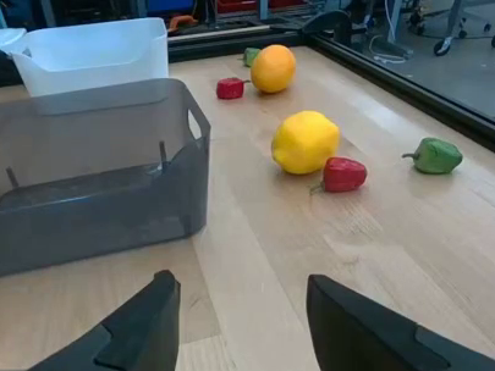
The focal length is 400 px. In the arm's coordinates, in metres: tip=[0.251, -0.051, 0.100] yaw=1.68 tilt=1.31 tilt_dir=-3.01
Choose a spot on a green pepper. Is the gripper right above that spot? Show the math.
Green pepper: at (436, 156)
Where the gripper would land: below the image
Gap right in the image ≈ 0.178 m
Gap up in the image ≈ 0.230 m
Image right, in the arm's axes = (cos(yaw), sin(yaw)) = (cos(1.68), sin(1.68)) = (-0.109, 0.994)
Image up, in the arm's axes = (-sin(yaw), cos(yaw)) = (-0.994, -0.109)
Move = gap right × image right + gap up × image up = 0.178 × (-0.109, 0.994) + 0.230 × (-0.994, -0.109) = (-0.248, 0.152) m
Goal = tip + move = (0.251, -0.051) + (-0.248, 0.152) = (0.003, 0.101) m
Distance to move = √((-0.248)² + 0.152²) = 0.291 m
Lined up (within 0.02 m)? 0.291 ≥ 0.02, so no
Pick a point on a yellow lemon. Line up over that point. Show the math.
Yellow lemon: at (307, 133)
Where the gripper would land: below the image
Gap right in the image ≈ 0.066 m
Gap up in the image ≈ 0.236 m
Image right, in the arm's axes = (cos(yaw), sin(yaw)) = (cos(1.68), sin(1.68)) = (-0.109, 0.994)
Image up, in the arm's axes = (-sin(yaw), cos(yaw)) = (-0.994, -0.109)
Move = gap right × image right + gap up × image up = 0.066 × (-0.109, 0.994) + 0.236 × (-0.994, -0.109) = (-0.242, 0.040) m
Goal = tip + move = (0.251, -0.051) + (-0.242, 0.040) = (0.009, -0.011) m
Distance to move = √((-0.242)² + 0.040²) = 0.245 m
Lined up to begin with (within 0.02 m)? 0.245 ≥ 0.02, so no
